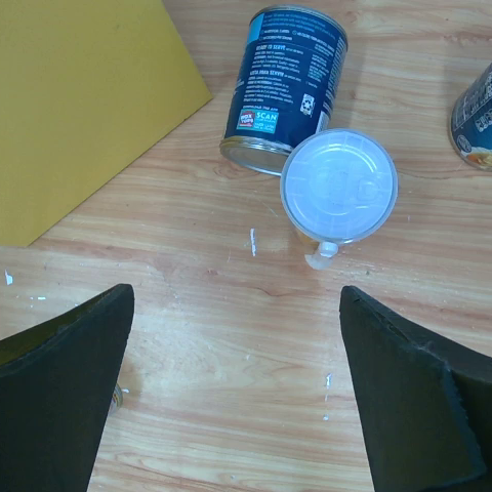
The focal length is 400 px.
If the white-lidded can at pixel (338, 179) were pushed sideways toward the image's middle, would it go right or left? left
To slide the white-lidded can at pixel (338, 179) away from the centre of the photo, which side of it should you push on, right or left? left
